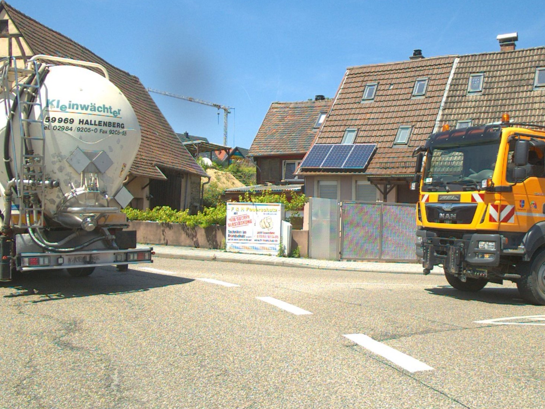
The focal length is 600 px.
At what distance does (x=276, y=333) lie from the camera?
7.04 metres

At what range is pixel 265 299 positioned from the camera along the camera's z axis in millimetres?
9583

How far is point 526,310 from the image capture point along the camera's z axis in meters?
9.46

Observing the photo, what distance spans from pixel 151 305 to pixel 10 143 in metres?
3.15

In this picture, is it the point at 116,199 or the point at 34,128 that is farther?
the point at 116,199

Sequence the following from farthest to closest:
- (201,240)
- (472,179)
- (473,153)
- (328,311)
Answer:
1. (201,240)
2. (473,153)
3. (472,179)
4. (328,311)

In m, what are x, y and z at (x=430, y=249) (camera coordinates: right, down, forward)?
(2.95, 0.80, 11.14)

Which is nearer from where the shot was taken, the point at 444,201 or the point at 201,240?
the point at 444,201

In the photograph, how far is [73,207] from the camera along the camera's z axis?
31.9 feet

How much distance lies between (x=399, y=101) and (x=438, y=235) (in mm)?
16105

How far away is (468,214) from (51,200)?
6.95 m

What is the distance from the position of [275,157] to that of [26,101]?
71.7 feet

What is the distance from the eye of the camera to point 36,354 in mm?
6336

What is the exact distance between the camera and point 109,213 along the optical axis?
9710 millimetres

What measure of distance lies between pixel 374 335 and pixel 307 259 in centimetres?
1189

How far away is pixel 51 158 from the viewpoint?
954 cm

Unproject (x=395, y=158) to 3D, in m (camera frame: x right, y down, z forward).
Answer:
(4.98, -1.77, 24.31)

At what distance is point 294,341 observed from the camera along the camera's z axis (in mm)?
6736

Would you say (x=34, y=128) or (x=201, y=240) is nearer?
(x=34, y=128)

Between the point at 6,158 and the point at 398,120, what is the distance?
18976mm

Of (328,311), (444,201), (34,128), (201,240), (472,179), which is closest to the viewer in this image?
(328,311)

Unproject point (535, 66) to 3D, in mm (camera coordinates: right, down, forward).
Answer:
(10748, -5365, 24314)

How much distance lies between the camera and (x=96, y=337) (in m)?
7.16
